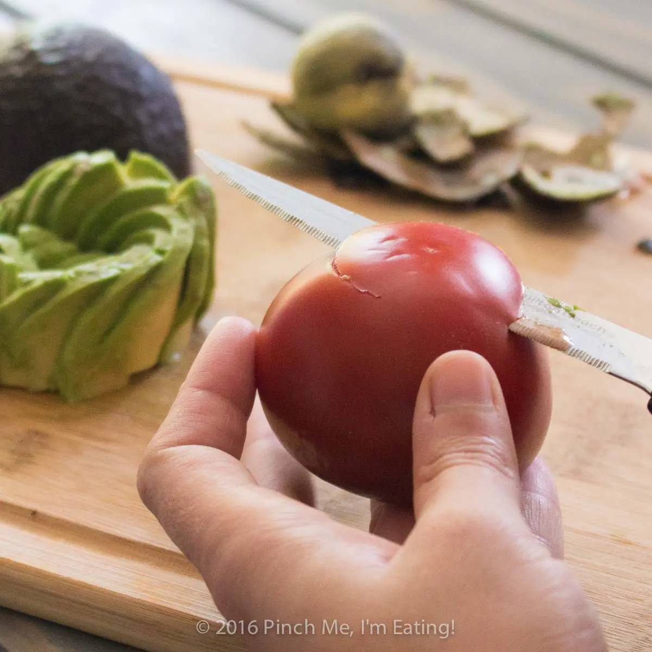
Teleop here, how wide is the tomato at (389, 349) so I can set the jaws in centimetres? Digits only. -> 6.2
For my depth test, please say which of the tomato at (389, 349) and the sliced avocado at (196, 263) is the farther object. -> sliced avocado
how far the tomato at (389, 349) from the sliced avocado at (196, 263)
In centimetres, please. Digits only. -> 11.9
